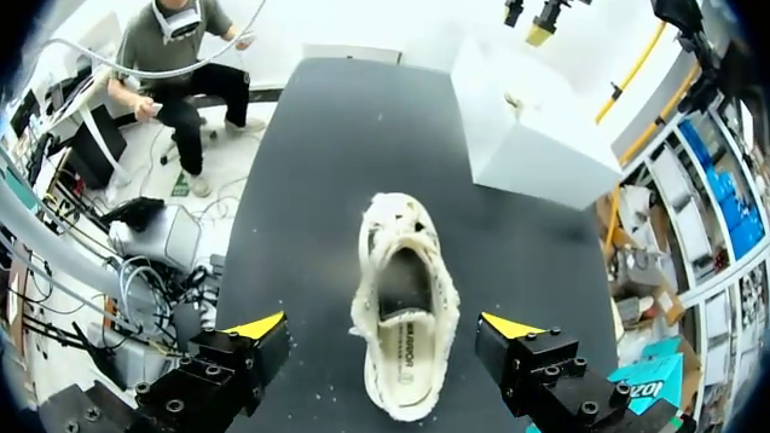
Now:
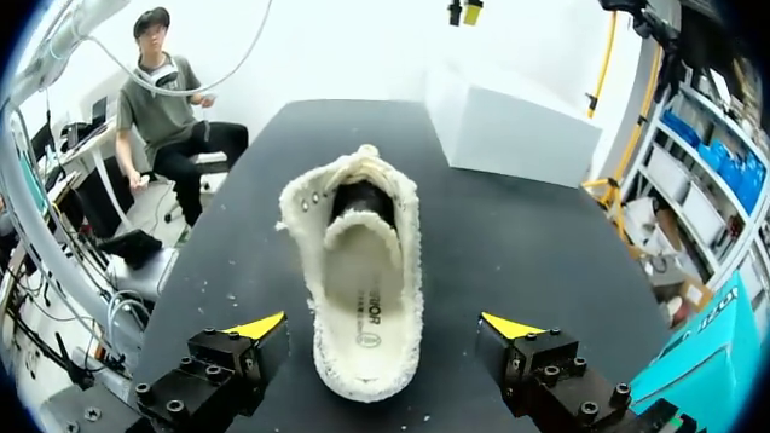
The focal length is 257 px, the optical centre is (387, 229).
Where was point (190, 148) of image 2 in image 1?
[189, 91]
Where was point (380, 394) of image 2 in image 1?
[415, 416]
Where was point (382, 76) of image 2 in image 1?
[399, 17]
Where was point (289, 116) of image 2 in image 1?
[304, 86]
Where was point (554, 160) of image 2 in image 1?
[570, 189]
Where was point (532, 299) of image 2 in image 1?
hidden
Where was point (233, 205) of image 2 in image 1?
[265, 228]
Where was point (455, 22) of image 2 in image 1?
[511, 23]
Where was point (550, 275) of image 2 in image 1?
[536, 312]
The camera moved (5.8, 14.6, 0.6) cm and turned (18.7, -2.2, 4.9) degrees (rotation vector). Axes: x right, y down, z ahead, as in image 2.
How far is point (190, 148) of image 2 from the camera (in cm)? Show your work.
Match in image 1: (189, 91)
Lens distortion: too large to triangulate
Depth by eye ≈ 97.2 cm
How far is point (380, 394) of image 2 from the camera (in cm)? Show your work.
Match in image 1: (415, 416)
Lens distortion: too large to triangulate
Depth by eye ≈ 12.5 cm
